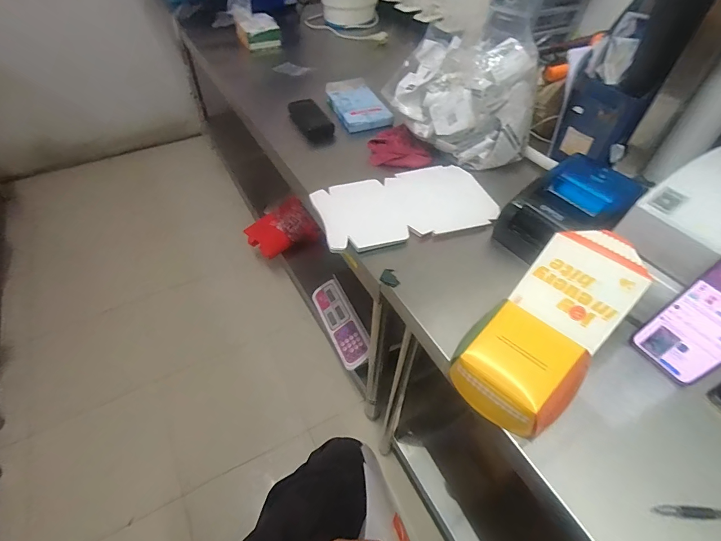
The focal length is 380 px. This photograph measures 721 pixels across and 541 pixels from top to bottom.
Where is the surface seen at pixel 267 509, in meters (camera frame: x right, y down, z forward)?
(-0.147, 0.378, 0.594)

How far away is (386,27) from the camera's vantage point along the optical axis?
137.5 cm

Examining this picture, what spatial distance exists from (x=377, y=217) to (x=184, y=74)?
211.9cm

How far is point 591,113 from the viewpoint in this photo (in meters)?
0.719

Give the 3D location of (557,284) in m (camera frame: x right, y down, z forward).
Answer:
(0.234, 0.017, 0.462)

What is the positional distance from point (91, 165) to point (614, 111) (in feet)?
7.508

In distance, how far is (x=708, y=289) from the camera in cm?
43.6

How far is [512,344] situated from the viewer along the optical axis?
417 millimetres

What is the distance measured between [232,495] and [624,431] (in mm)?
1061

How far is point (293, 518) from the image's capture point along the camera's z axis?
563 millimetres

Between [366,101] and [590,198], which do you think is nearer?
[590,198]

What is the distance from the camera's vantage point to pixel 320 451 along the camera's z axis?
0.713 m

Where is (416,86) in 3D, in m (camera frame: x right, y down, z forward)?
(0.110, -0.366, 0.759)

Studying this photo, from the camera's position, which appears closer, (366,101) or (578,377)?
(578,377)

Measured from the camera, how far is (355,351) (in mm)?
1149

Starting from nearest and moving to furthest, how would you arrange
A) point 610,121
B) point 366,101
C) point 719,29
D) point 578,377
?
1. point 578,377
2. point 719,29
3. point 610,121
4. point 366,101

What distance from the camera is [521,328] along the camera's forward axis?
0.423m

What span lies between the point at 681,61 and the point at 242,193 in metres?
1.857

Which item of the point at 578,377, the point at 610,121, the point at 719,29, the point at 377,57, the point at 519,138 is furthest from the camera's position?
the point at 377,57

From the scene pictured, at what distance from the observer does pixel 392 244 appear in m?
0.647

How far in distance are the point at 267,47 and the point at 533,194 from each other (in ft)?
3.450

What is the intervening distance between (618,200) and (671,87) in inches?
8.69
